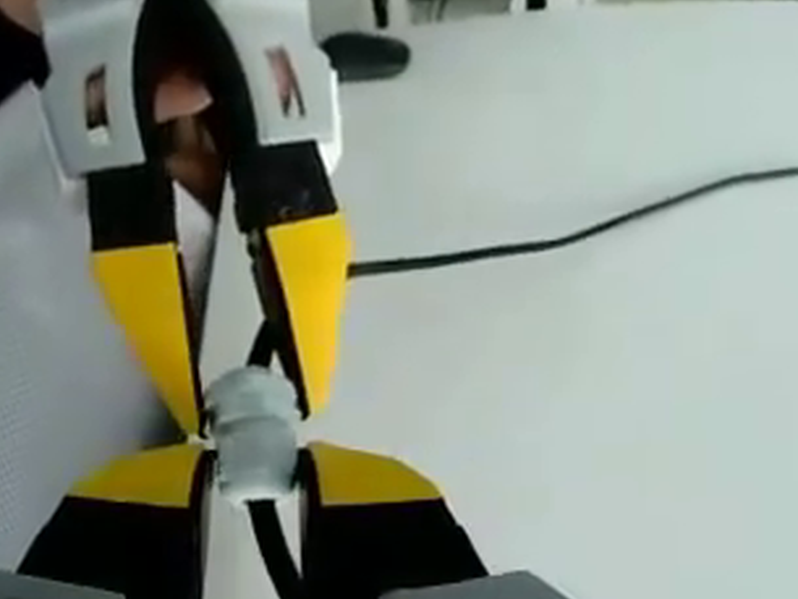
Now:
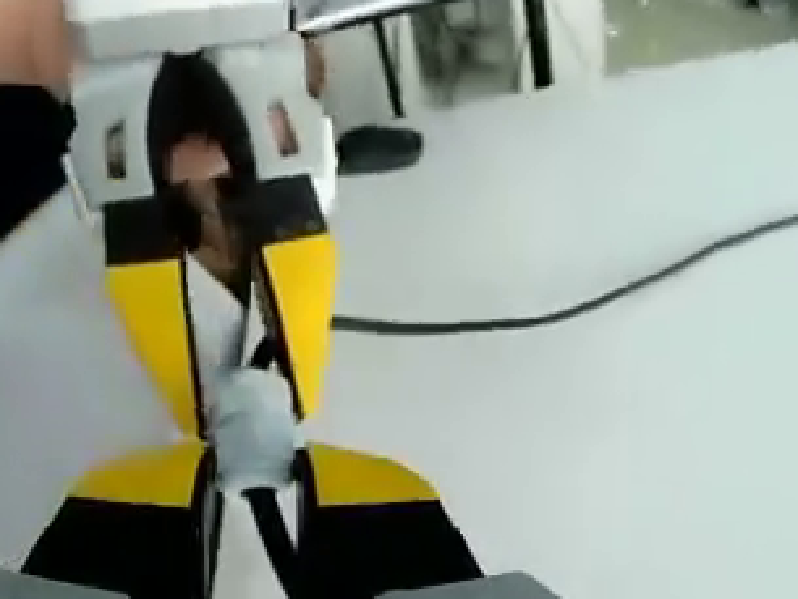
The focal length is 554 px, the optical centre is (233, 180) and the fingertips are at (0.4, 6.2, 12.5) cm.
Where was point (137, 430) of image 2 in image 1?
[96, 353]
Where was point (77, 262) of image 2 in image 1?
[34, 172]
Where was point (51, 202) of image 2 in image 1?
[7, 105]
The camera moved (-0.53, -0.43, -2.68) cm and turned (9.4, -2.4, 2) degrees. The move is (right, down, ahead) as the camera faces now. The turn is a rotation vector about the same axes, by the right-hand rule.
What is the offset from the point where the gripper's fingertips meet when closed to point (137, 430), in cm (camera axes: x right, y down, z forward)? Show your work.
Match in image 1: (96, 353)
Lens distortion: too large to triangulate
Estimated depth ≈ 30.8 cm
Right of the camera ≈ -5.8 cm
Down from the camera ≈ 15.2 cm
From the fingertips = (right, down, depth) - fingertips = (-5.8, 15.2, 30.8) - (0.4, 6.2, 12.5) = (-6.2, 9.0, 18.3) cm
Would the fingertips close on that exact spot? no
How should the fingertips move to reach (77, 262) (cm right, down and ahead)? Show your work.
Match in image 1: (34, 172)
Lens distortion: too large to triangulate
Estimated depth ≈ 34.0 cm
Right of the camera ≈ -9.9 cm
Down from the camera ≈ 5.3 cm
From the fingertips = (right, down, depth) - fingertips = (-9.9, 5.3, 34.0) - (0.4, 6.2, 12.5) = (-10.3, -0.9, 21.5) cm
Would the fingertips close on that exact spot? no
